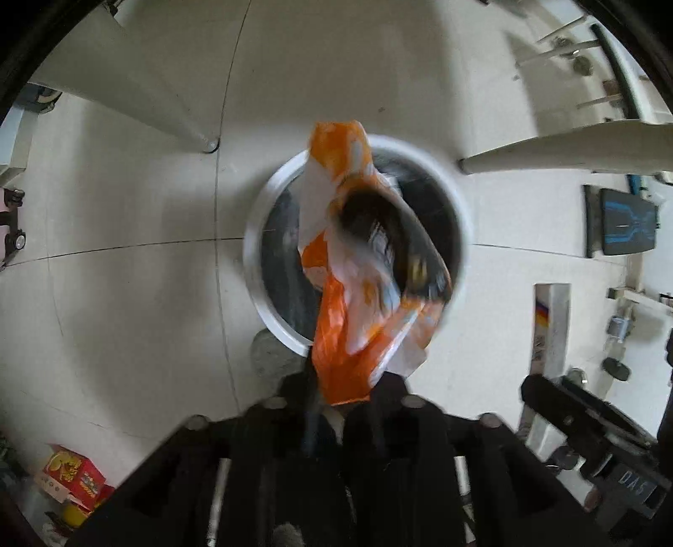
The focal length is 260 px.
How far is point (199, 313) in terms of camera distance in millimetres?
489

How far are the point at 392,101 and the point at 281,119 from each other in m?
0.24

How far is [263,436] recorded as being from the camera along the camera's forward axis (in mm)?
66

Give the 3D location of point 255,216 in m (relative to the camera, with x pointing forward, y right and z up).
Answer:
(0.225, -0.077, 0.064)

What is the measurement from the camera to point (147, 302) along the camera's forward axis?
1.503 ft

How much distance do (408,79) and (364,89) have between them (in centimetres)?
12.2

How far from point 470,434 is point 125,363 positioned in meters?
0.74

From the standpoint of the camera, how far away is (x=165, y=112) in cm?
20.2

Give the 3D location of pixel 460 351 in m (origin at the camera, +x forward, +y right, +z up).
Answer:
(0.644, 0.338, -0.183)

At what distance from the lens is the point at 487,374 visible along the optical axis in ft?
2.29

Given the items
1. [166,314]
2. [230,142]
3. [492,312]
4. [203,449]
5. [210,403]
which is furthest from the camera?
[492,312]

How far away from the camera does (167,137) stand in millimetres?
384

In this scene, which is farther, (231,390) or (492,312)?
(492,312)

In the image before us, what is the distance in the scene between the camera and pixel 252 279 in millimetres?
239

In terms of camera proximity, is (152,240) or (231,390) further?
(231,390)

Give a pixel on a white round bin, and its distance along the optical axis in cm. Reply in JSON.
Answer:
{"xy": [253, 236], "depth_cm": 22.8}

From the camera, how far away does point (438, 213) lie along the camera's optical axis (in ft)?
0.91

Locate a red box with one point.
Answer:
(72, 471)

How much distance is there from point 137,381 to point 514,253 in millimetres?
1093
